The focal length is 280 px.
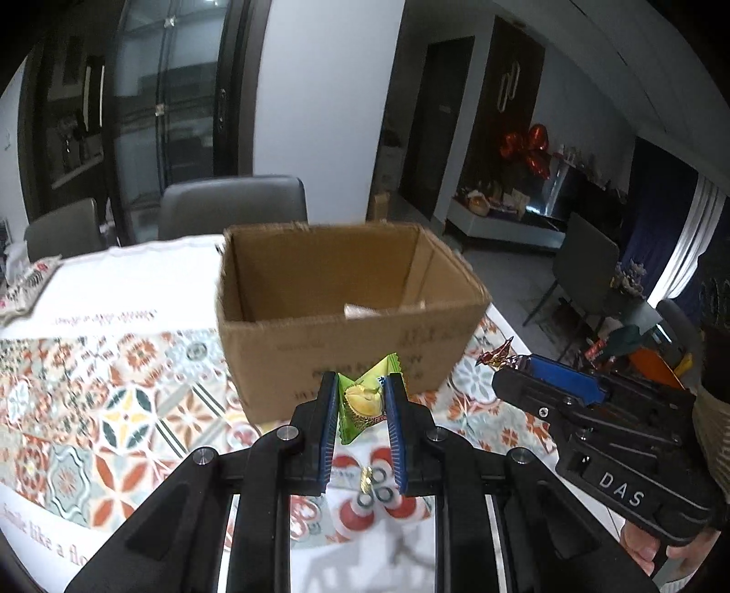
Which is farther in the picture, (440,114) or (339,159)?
(440,114)

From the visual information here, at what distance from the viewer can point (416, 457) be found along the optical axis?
7.6 cm

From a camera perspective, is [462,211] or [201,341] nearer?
[201,341]

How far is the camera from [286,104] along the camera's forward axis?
3.150 feet

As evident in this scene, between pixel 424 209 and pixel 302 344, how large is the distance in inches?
119.50

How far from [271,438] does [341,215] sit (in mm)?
1458

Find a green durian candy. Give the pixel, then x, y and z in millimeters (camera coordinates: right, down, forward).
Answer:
[362, 402], at (0, 42, 122)

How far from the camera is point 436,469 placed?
0.233 feet

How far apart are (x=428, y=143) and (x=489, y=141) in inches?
32.69

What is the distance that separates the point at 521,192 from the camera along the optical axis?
227.7cm

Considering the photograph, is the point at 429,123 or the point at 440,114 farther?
the point at 429,123

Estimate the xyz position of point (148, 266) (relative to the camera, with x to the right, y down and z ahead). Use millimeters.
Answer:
(-432, -90, 444)

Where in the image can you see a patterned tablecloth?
(114, 410)

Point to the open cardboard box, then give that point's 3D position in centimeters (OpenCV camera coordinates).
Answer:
[346, 337], at (-1.1, 2.0, 20.7)

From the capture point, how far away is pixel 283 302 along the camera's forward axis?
0.347 meters

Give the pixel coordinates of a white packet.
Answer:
(358, 311)

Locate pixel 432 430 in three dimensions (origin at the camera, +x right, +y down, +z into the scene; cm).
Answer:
(2.3, 3.9, 8.3)

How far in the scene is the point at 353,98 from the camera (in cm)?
101.8

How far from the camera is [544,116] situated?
6.069ft

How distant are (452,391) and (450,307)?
6.59 inches

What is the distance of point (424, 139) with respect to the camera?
2.687m
